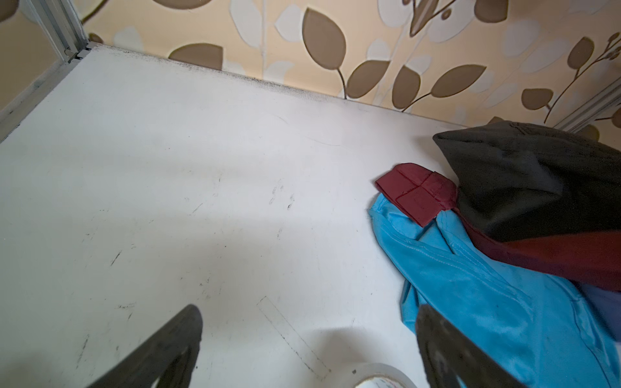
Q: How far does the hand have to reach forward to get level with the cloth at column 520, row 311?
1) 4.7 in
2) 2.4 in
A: 1
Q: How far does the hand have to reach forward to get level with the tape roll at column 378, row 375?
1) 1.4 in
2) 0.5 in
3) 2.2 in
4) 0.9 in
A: 1
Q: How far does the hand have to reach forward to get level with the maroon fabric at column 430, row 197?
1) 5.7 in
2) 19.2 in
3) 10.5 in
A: 3
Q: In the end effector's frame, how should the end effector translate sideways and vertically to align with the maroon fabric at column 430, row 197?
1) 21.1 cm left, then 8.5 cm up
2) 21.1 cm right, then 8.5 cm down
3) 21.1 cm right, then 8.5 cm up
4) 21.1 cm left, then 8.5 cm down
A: 2
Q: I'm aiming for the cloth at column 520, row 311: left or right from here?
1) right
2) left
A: 1
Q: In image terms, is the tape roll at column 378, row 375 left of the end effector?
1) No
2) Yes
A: 1
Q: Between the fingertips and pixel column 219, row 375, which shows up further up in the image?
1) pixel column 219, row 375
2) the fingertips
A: 2
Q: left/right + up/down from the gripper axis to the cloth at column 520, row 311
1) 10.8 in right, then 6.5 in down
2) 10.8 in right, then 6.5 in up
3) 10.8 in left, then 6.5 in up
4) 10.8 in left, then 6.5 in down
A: 1
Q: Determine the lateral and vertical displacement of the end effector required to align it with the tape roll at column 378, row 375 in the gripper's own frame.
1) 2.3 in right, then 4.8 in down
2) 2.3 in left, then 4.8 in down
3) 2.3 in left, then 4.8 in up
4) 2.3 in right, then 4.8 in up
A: 1
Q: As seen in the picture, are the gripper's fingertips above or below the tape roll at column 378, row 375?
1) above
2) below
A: 1
